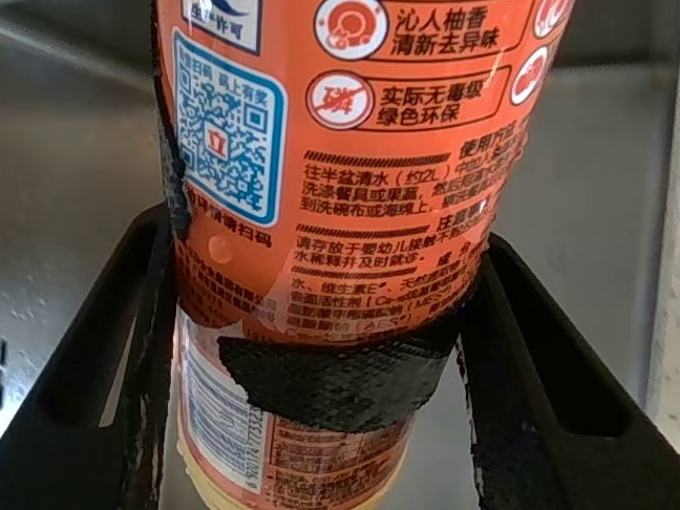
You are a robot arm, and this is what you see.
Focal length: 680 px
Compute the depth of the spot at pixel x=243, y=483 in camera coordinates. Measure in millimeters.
137
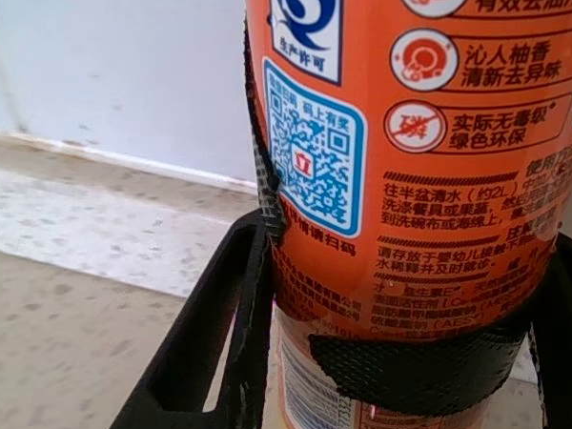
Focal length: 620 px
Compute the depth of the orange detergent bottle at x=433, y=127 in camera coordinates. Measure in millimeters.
78
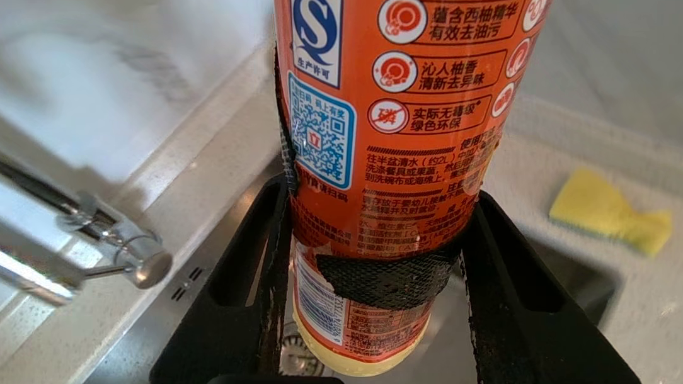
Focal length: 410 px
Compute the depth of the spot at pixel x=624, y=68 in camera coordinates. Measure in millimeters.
351
